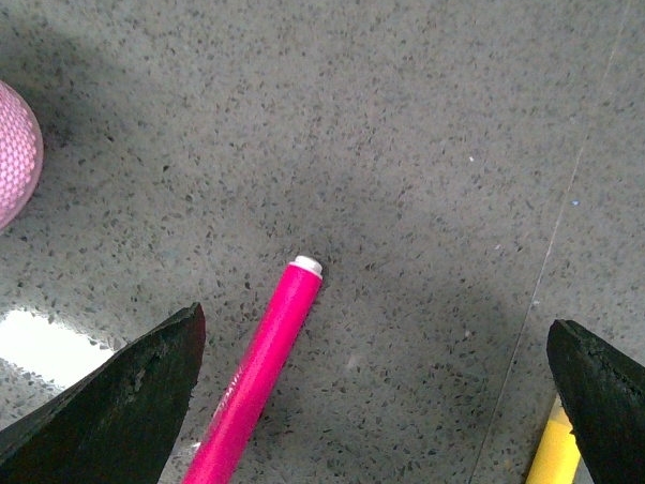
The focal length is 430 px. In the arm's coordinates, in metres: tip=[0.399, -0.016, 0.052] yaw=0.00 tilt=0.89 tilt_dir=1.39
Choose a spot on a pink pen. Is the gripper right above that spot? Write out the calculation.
Pink pen: pixel (215, 462)
Spot straight below the gripper: (319, 352)
Gap right in the image ~ -0.036 m
Gap up in the image ~ -0.039 m
Image right, in the arm's axes = (cos(yaw), sin(yaw)) = (cos(0.00), sin(0.00)) = (1.000, 0.000)
Image up, in the arm's axes = (-sin(yaw), cos(yaw)) = (0.000, 1.000)
Move = gap right * image right + gap up * image up = -0.036 * (1.000, 0.000) + (-0.039) * (0.000, 1.000) = (-0.036, -0.039) m
Goal = tip + move = (0.399, -0.016) + (-0.036, -0.039) = (0.363, -0.055) m
Distance to move = sqrt((-0.036)**2 + (-0.039)**2) = 0.053 m
Lined up (within 0.02 m)? 0.053 >= 0.02, so no
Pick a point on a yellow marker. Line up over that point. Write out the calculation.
Yellow marker: pixel (546, 468)
Spot straight below the gripper: (319, 352)
Gap right in the image ~ 0.095 m
Gap up in the image ~ -0.044 m
Image right, in the arm's axes = (cos(yaw), sin(yaw)) = (cos(0.00), sin(0.00)) = (1.000, 0.000)
Image up, in the arm's axes = (-sin(yaw), cos(yaw)) = (0.000, 1.000)
Move = gap right * image right + gap up * image up = 0.095 * (1.000, 0.000) + (-0.044) * (0.000, 1.000) = (0.095, -0.044) m
Goal = tip + move = (0.399, -0.016) + (0.095, -0.044) = (0.494, -0.060) m
Distance to move = sqrt(0.095**2 + (-0.044)**2) = 0.105 m
Lined up to begin with (within 0.02 m)? 0.105 >= 0.02, so no
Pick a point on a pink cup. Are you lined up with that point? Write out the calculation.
Pink cup: pixel (19, 131)
Spot straight below the gripper: (319, 352)
Gap right in the image ~ -0.118 m
Gap up in the image ~ 0.074 m
Image right, in the arm's axes = (cos(yaw), sin(yaw)) = (cos(0.00), sin(0.00)) = (1.000, 0.000)
Image up, in the arm's axes = (-sin(yaw), cos(yaw)) = (0.000, 1.000)
Move = gap right * image right + gap up * image up = -0.118 * (1.000, 0.000) + 0.074 * (0.000, 1.000) = (-0.118, 0.074) m
Goal = tip + move = (0.399, -0.016) + (-0.118, 0.074) = (0.281, 0.058) m
Distance to move = sqrt((-0.118)**2 + 0.074**2) = 0.139 m
Lined up (within 0.02 m)? 0.139 >= 0.02, so no
